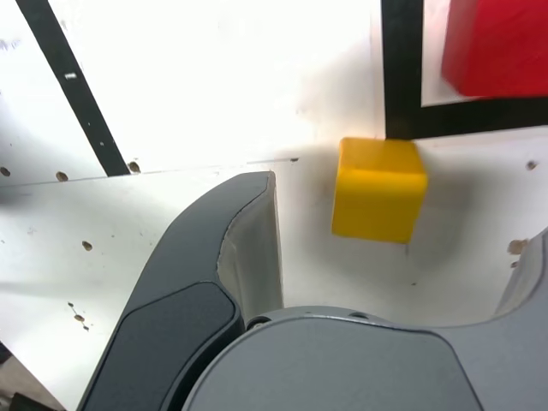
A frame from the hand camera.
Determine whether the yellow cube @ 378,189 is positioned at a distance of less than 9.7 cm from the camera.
nope
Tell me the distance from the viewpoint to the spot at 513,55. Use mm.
Somewhere near 118 mm.
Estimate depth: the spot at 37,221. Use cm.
28.0 cm, roughly.
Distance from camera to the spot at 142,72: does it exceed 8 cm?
yep
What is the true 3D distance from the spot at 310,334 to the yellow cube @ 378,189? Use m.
About 0.103 m.
